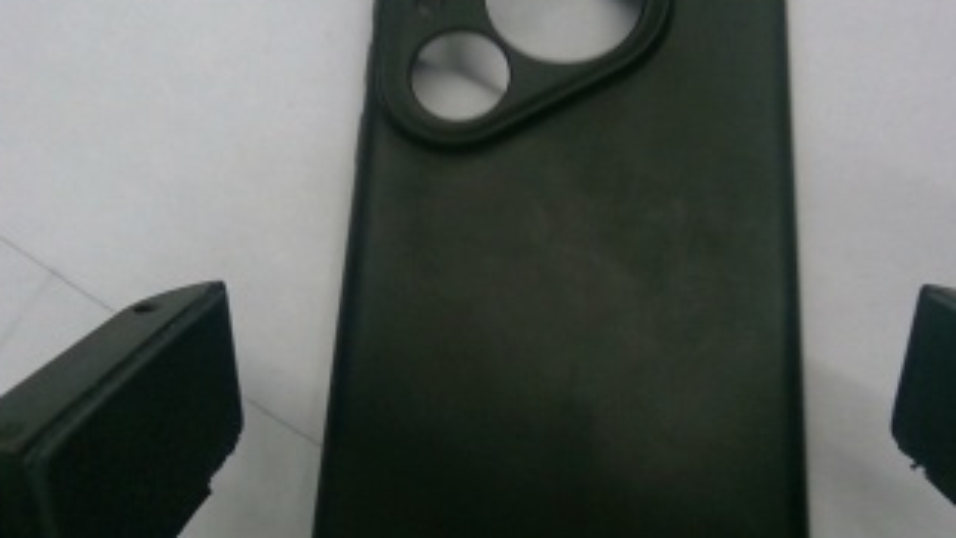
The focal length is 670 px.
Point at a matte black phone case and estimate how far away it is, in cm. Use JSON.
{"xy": [563, 475], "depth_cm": 10.5}
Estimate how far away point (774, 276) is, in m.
0.111
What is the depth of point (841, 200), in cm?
12.2
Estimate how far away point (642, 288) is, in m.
0.111
